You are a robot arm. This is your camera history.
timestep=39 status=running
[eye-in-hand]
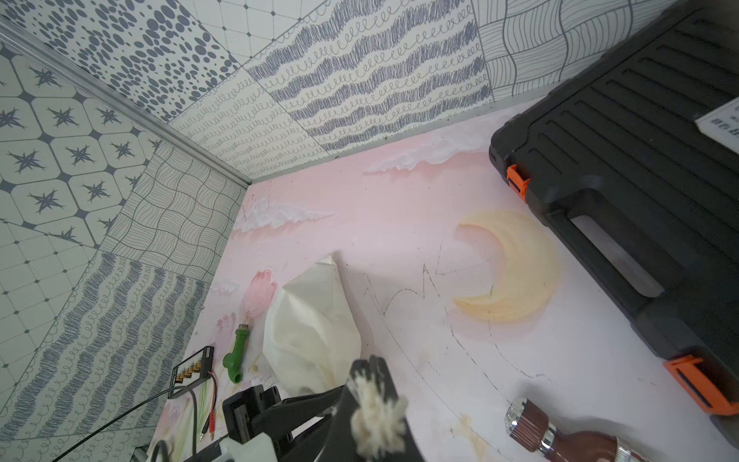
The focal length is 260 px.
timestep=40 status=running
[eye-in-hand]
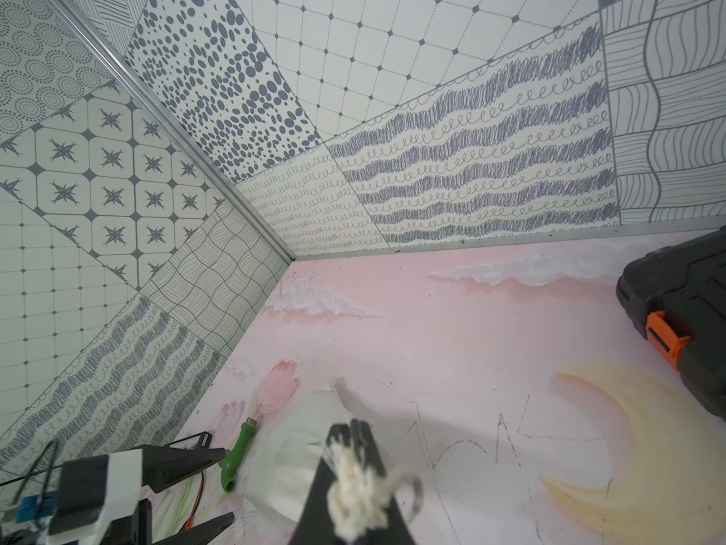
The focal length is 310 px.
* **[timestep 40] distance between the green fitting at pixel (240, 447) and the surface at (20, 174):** 64 cm
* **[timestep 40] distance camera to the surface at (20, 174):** 54 cm
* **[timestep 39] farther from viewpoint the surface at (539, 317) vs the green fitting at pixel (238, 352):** the green fitting at pixel (238, 352)
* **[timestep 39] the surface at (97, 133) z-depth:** 64 cm
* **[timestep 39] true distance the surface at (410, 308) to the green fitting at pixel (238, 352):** 40 cm
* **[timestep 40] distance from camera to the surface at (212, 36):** 51 cm
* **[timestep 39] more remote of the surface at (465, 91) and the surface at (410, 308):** the surface at (465, 91)
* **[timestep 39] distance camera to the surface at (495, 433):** 29 cm
